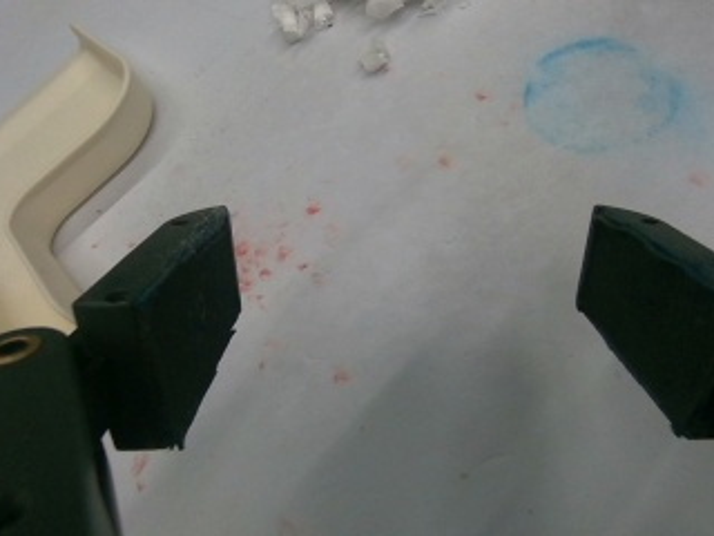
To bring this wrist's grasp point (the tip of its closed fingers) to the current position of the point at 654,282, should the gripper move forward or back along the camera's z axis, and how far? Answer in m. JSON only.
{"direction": "back", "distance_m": 0.028}

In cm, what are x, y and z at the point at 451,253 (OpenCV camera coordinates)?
(2.8, -0.4, 14.0)

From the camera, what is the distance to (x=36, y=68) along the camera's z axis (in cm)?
27.2

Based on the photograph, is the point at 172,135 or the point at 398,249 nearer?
the point at 398,249

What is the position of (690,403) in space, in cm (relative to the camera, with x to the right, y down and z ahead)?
(5.3, 2.1, 7.3)

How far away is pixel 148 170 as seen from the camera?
0.655ft

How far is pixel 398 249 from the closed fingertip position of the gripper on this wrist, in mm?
39

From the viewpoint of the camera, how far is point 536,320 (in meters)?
0.123

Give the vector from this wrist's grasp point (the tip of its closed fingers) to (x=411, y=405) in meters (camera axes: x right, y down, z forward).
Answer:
(0.003, 0.040, 0.016)

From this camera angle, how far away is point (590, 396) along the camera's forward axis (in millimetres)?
111

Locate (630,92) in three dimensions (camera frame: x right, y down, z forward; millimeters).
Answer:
(86, -55, 146)

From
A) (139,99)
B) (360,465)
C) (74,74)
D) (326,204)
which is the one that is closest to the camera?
(360,465)

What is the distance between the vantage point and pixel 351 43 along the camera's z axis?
0.650ft

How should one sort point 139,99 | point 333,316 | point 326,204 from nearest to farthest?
1. point 333,316
2. point 326,204
3. point 139,99

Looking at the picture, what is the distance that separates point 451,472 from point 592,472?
31 millimetres

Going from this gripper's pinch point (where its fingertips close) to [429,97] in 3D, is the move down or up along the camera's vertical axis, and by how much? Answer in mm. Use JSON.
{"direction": "up", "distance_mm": 56}

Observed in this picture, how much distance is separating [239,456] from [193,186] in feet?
0.339

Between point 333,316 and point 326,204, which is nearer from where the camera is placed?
point 333,316

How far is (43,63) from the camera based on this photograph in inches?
10.71

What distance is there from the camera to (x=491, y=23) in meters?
0.178

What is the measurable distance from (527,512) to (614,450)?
2.4 centimetres

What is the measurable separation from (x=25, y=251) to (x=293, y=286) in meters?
0.095

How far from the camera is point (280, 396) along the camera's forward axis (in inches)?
5.36

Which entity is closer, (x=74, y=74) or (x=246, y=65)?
(x=246, y=65)

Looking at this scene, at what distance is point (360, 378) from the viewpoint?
5.17 inches

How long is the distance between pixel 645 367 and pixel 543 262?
0.166 feet

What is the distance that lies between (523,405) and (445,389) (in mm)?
19
